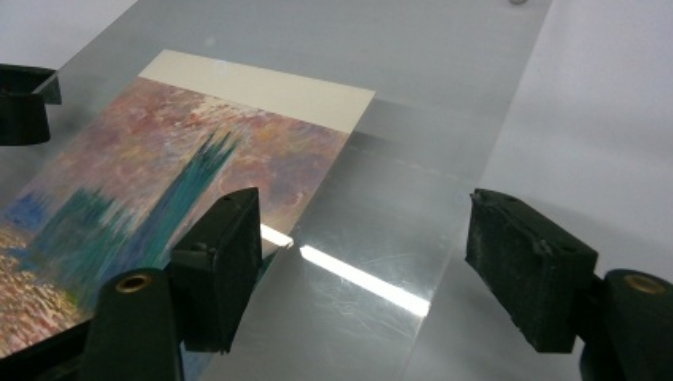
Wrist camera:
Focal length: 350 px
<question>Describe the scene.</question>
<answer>Two black gripper fingers are open over a smooth, greyish, see-through sheet on a white surface. A colourful picture with green and blue brushstrokes and a pale border lies at the left. A bright strip of light reflects near the middle.</answer>
<question>Can you estimate how far the spot at pixel 380,207 is from the spot at pixel 557,361?</question>
<answer>They're about 0.076 metres apart.</answer>
<question>How far into the scene is the spot at pixel 634,200, counting from the camera?</question>
<answer>Looks like 0.114 metres.</answer>
<question>Is the spot at pixel 115,19 nearer the camera than the spot at pixel 380,207, or is it the reverse?</question>
<answer>The spot at pixel 380,207 is in front.</answer>
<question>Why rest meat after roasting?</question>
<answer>Resting helps the meat keep its juices when it is cut.</answer>
<question>The spot at pixel 438,72 closer than the spot at pixel 557,361? (Y/N)</question>
<answer>N</answer>
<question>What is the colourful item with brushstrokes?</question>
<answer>A painting or art print</answer>
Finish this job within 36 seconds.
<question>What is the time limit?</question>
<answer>36 seconds</answer>
